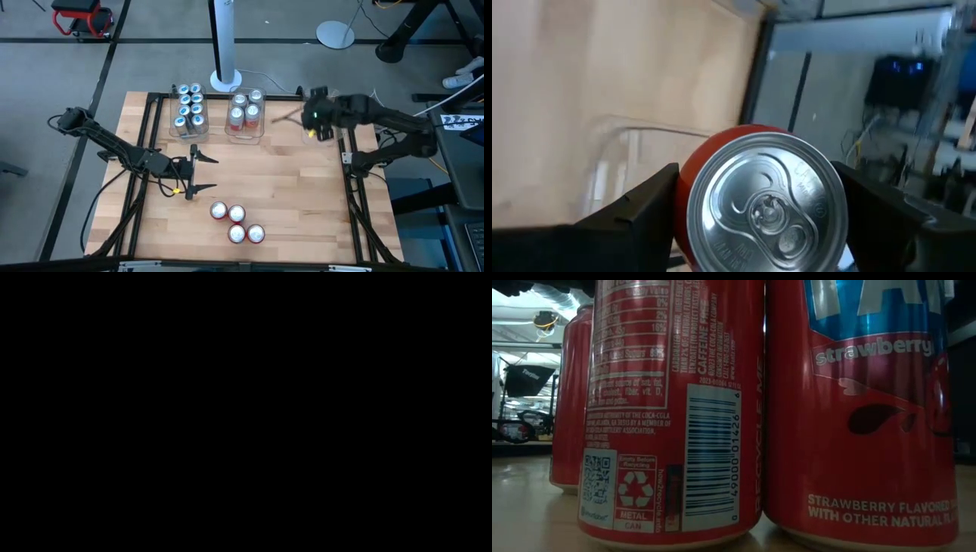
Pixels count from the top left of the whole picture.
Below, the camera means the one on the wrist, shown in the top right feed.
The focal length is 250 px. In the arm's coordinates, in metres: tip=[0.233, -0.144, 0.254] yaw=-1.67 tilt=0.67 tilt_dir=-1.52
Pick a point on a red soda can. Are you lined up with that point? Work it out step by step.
Red soda can: pixel (760, 199)
Spot straight below the gripper: (756, 178)
Gap right in the picture: about -0.019 m
Gap up in the picture: about 0.006 m, after correcting for the viewing angle (in raw pixels, the point is below the landing spot)
Picture right, in the arm's axes = (cos(yaw), sin(yaw)) = (cos(-1.67), sin(-1.67)) = (-0.099, -0.995)
Picture up, in the arm's axes = (-sin(yaw), cos(yaw)) = (0.995, -0.099)
Move = gap right * picture right + gap up * picture up = -0.019 * (-0.099, -0.995) + 0.006 * (0.995, -0.099) = (0.008, 0.018) m
New position = tip + move = (0.233, -0.144) + (0.008, 0.018) = (0.241, -0.126) m
Distance to move = sqrt(0.008^2 + 0.018^2) = 0.01970 m
Lined up (within 0.02 m)? 0.01970 < 0.02, so yes
